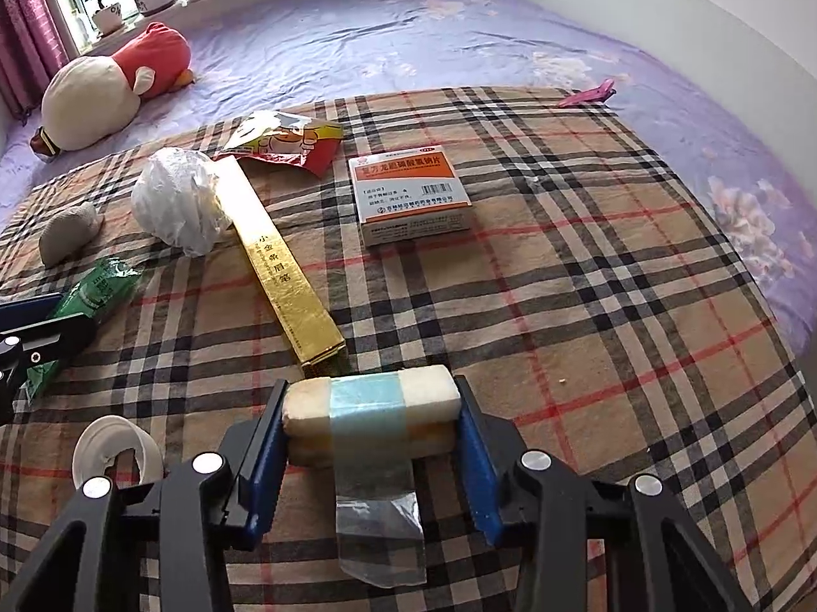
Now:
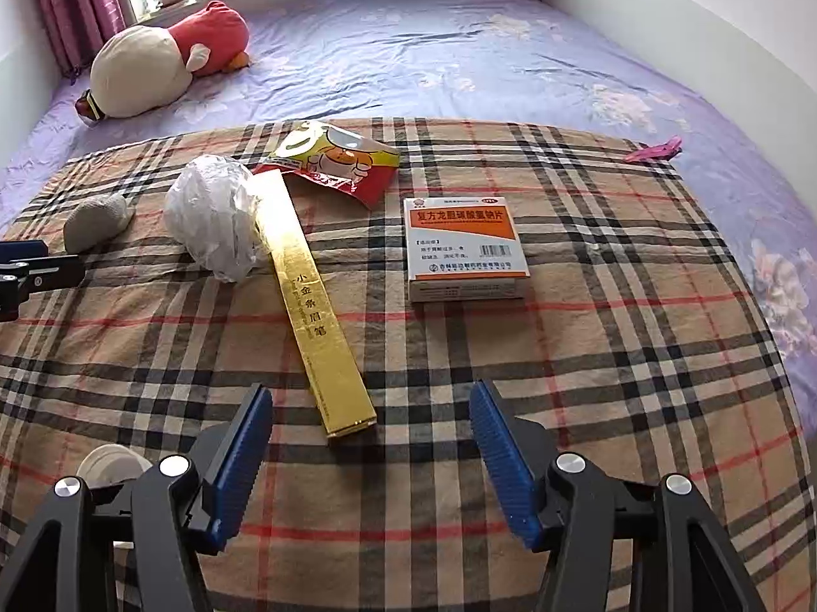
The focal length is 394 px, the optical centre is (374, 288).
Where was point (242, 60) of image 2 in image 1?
[187, 77]
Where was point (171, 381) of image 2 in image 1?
[155, 353]
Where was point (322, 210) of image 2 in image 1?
[276, 186]
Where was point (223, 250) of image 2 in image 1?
[190, 227]
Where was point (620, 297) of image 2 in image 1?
[564, 217]
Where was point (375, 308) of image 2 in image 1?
[334, 256]
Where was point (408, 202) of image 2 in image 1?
[352, 162]
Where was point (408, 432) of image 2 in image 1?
[379, 357]
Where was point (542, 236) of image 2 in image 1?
[482, 176]
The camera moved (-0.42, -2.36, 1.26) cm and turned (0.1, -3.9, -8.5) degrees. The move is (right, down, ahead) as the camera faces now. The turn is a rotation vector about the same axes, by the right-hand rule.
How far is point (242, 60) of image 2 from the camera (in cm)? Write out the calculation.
Match in image 1: (187, 77)
Lens distortion: too large to triangulate
Estimated depth ≈ 94.9 cm
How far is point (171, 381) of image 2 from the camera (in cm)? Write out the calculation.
Match in image 1: (155, 353)
Lens distortion: too large to triangulate
Estimated depth ≈ 14.5 cm
